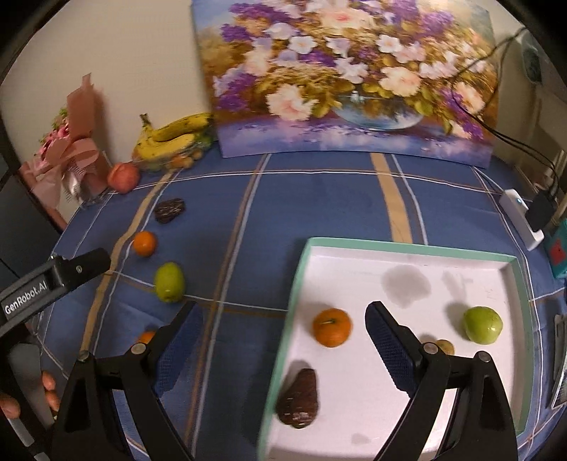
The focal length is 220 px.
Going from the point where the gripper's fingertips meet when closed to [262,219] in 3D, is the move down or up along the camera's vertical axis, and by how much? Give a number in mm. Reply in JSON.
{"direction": "up", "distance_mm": 68}

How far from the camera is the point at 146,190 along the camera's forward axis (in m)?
0.396

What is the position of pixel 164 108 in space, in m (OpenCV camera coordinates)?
(-0.285, -0.325, 0.391)

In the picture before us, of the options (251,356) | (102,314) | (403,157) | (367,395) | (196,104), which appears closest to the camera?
(367,395)

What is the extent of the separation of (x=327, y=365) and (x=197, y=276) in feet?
0.584

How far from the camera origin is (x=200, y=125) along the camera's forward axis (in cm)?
36.8

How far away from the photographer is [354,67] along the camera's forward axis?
0.254 metres

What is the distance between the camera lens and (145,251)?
0.269m

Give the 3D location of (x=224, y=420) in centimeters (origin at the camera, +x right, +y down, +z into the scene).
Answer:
(-5.4, 16.5, 14.6)

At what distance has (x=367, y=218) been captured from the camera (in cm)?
25.6

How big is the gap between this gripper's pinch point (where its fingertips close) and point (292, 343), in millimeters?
79

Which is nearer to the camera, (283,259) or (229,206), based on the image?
(283,259)

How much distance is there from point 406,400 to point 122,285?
0.378m

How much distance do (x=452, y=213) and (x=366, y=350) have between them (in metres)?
0.229

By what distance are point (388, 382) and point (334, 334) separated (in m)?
0.073

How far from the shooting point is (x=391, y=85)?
10.19 inches

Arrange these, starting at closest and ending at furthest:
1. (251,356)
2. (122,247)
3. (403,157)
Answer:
1. (251,356)
2. (122,247)
3. (403,157)

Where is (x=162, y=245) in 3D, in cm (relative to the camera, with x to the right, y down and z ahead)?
(-17.8, 0.3, 28.8)

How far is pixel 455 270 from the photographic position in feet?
0.636

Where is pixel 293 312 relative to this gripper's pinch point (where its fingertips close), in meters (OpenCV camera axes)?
(0.009, 0.025, 0.057)

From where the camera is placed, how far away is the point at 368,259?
223 millimetres

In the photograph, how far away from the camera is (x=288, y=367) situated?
0.562 ft

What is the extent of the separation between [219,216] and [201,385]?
0.732 feet

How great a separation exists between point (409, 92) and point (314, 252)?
32.4 centimetres

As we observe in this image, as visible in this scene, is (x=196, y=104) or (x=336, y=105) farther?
(x=196, y=104)

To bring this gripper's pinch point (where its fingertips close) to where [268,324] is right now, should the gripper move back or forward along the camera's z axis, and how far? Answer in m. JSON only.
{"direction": "forward", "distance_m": 0.073}

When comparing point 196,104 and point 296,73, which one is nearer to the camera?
point 296,73
